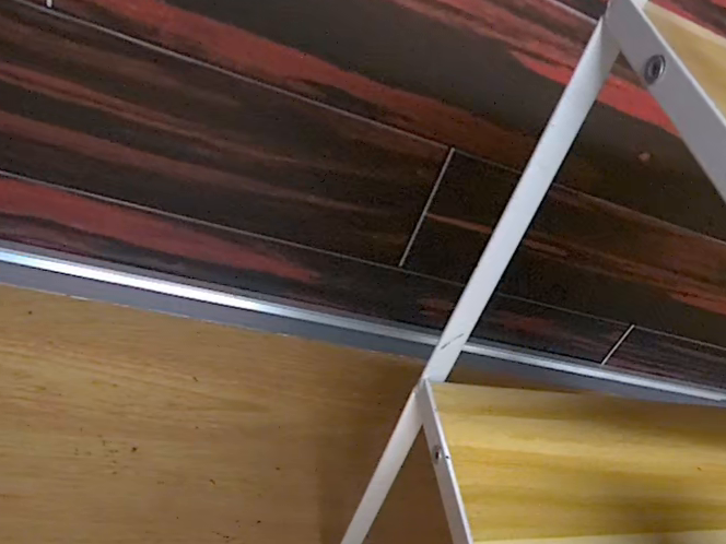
- deeper of point (x=481, y=500) and point (x=133, y=18): point (x=133, y=18)
- distance between point (x=442, y=81) and point (x=55, y=180): 24 centimeters
- closest between point (x=314, y=449) and point (x=604, y=282): point (x=314, y=449)
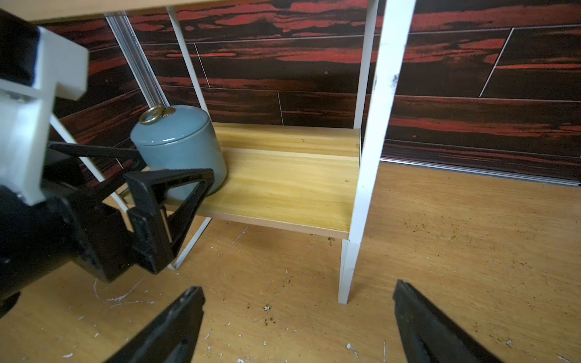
- deeper of point (x=228, y=58) and point (x=281, y=299): point (x=228, y=58)
- distance between point (x=281, y=299) and point (x=435, y=212): 33 centimeters
- closest between point (x=486, y=158) and point (x=419, y=226): point (x=419, y=226)
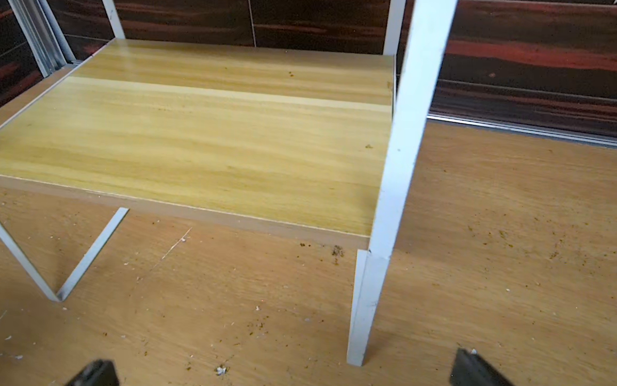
- deeper of point (x=563, y=297) and point (x=541, y=142): point (x=541, y=142)
- distance between point (x=179, y=144) and point (x=180, y=173): 3 centimeters
- closest between point (x=461, y=279) and point (x=180, y=173): point (x=180, y=173)
